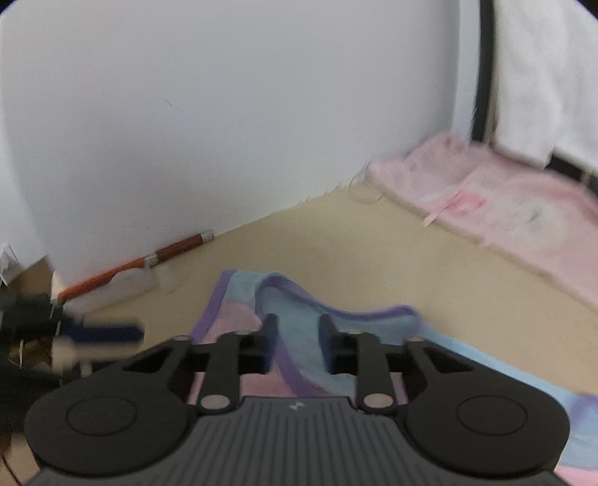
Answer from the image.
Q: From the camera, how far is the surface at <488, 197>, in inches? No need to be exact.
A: 15
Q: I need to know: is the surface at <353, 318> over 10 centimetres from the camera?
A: Yes
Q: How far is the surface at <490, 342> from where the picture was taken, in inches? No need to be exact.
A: 8
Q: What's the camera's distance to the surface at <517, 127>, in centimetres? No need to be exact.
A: 39
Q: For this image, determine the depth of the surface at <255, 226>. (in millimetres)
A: 362
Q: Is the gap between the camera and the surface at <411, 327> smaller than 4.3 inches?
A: No
